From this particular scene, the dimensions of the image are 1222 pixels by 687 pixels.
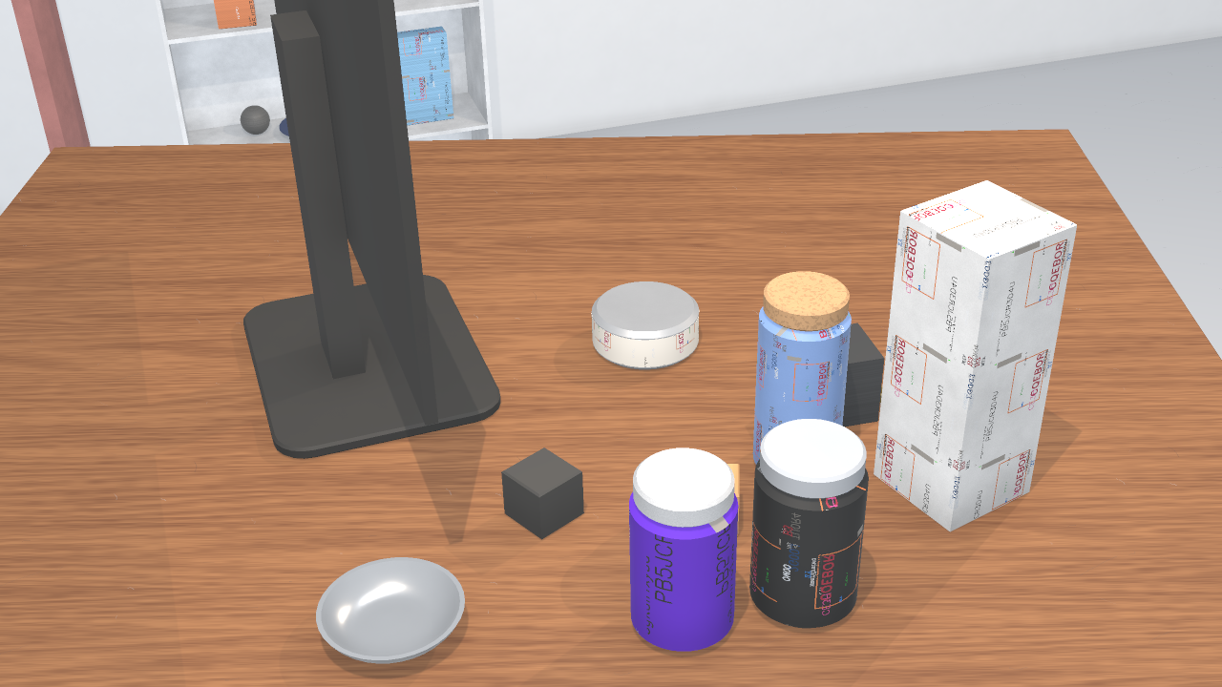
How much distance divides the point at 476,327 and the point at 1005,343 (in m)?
0.457

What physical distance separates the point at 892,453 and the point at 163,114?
2455 mm

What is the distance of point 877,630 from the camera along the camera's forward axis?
851 mm

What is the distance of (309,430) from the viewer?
101.9cm

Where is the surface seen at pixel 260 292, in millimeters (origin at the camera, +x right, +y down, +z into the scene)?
(-302, -44, 1209)

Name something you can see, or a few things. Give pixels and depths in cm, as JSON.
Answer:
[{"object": "can", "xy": [645, 325], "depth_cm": 108.4}, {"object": "jar", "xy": [808, 523], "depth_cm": 80.2}]

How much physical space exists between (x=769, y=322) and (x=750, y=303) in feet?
0.858

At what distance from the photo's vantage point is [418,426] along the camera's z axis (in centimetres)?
102.4

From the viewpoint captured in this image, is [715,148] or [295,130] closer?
[295,130]

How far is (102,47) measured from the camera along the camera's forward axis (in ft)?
9.610

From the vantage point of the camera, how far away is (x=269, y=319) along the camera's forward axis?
1.152 m

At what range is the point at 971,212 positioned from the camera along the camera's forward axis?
86.3 centimetres

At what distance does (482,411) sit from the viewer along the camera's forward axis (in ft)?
3.404

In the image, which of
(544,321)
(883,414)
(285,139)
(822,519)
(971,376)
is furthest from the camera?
(285,139)

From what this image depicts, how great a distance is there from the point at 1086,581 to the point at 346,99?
1.823 feet

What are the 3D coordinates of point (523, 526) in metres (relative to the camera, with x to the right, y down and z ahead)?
(-0.058, 0.122, 0.937)

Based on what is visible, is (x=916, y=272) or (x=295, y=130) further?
(x=295, y=130)

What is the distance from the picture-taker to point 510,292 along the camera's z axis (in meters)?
1.200
